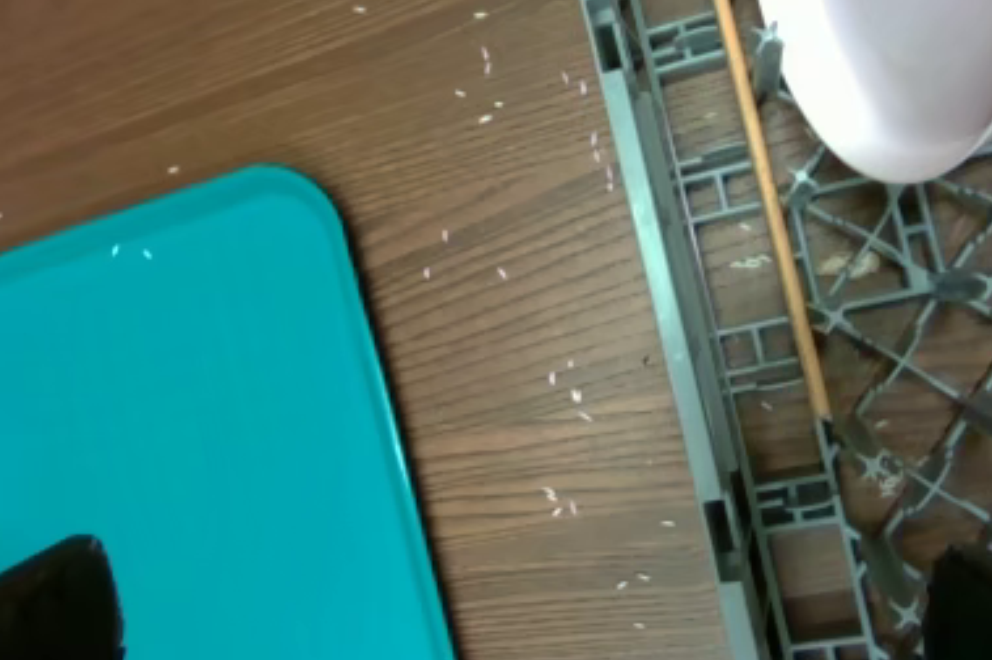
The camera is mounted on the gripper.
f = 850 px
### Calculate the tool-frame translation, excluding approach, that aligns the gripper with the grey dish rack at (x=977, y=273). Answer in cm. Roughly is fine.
19cm to the right / 8cm down

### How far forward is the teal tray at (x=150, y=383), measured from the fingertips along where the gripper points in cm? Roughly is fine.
34cm

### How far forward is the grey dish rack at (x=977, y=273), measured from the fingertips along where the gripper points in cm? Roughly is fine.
25cm

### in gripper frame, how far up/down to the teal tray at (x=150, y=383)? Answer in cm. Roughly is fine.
19cm down

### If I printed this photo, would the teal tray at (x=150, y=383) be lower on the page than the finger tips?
No

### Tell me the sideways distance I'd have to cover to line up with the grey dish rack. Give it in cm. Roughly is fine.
19cm to the right

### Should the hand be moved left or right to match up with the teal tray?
Left

